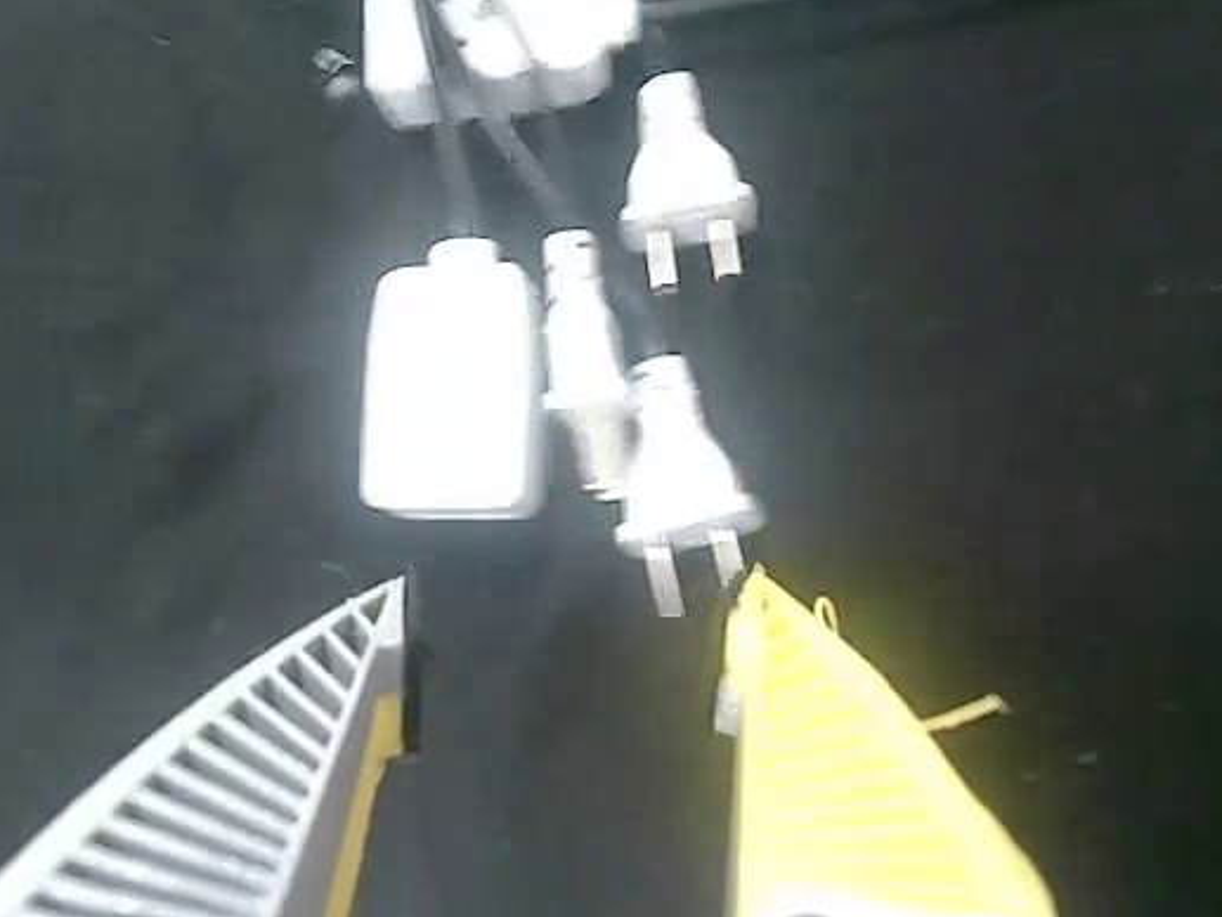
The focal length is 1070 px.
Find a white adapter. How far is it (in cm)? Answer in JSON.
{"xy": [502, 20], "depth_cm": 22.1}
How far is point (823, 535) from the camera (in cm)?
19.8
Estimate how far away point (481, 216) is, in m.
0.230
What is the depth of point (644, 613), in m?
0.200
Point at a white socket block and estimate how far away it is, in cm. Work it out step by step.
Pixel: (452, 386)
Edge pixels: (452, 237), (452, 518)
Apparent span = 518 − 237 = 281 px
Physical span ≈ 5.4 cm
Distance = focal length × physical span ÷ apparent span = 1070 × 5.4 ÷ 281 = 20.6 cm
